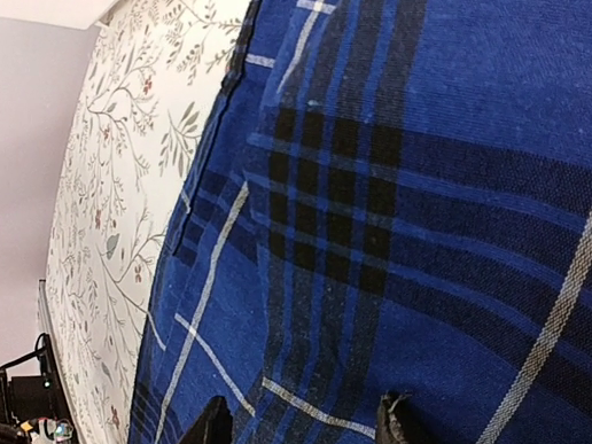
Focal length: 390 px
between the spot at (56, 293) and the spot at (488, 53) which is further from camera The spot at (56, 293)
between the spot at (53, 223) and the spot at (530, 374) which is further from camera The spot at (53, 223)
between the spot at (275, 247) and the spot at (545, 48) which is further from camera The spot at (275, 247)
How long would a straight line from the spot at (545, 48) to the spot at (275, 247) be, in centimeters? 8.1 cm
What's the camera's distance to the spot at (462, 181), in centimeters? 7.1 cm
